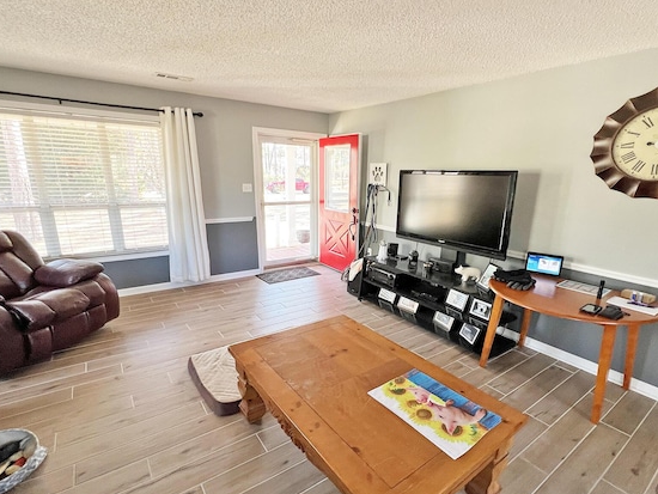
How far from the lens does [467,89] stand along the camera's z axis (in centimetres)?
300

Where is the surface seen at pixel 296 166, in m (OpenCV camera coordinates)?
(-0.53, -1.24, 4.72)

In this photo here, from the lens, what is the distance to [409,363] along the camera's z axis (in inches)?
65.0

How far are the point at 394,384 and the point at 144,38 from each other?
2.60 metres

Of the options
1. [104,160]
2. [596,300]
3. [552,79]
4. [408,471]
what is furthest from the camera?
[104,160]

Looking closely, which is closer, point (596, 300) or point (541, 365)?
point (596, 300)

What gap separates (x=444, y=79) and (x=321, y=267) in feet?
9.72

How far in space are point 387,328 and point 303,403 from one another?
5.70ft

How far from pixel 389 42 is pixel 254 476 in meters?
2.62

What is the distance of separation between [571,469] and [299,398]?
4.61 ft

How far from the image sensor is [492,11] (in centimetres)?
165

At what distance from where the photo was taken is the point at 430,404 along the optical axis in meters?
1.35

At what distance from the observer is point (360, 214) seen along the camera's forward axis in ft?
14.3

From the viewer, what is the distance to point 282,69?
261 centimetres

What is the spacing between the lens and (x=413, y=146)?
11.7ft

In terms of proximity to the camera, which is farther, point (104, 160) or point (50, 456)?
point (104, 160)

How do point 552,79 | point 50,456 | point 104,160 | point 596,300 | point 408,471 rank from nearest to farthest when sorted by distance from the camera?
point 408,471 < point 50,456 < point 596,300 < point 552,79 < point 104,160

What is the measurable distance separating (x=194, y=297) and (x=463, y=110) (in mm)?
3491

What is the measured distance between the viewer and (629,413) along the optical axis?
79.3 inches

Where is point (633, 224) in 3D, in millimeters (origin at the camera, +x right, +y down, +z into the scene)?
(2018, -154, 2185)

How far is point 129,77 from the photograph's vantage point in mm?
2851

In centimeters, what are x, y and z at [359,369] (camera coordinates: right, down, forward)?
(15, 62, 159)
